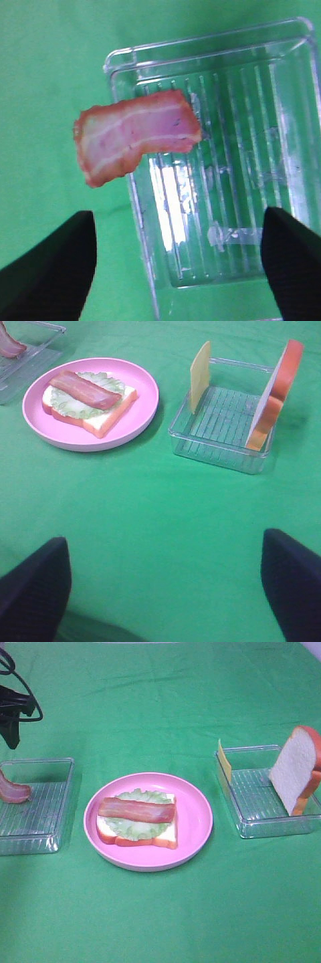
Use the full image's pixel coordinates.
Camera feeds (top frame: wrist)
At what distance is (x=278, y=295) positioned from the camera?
0.348ft

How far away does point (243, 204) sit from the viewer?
257mm

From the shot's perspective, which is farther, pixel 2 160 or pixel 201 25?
pixel 2 160

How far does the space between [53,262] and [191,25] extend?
0.660 feet

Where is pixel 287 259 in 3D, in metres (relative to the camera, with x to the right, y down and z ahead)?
(0.037, 0.029, 0.098)

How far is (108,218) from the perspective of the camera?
27.1 cm

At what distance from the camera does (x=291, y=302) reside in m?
0.097

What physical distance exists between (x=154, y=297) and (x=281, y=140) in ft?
0.536

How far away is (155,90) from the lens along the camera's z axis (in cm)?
24.7

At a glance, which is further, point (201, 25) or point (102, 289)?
point (102, 289)

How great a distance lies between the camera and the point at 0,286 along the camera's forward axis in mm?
75

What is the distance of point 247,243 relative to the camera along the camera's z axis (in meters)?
0.262

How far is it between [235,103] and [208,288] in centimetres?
15.1

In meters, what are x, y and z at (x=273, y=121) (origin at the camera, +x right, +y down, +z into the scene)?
(0.084, -0.029, 0.243)

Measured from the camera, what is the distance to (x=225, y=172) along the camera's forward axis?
25.4 centimetres

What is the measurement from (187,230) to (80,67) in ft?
0.496

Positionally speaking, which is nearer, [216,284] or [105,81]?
[105,81]
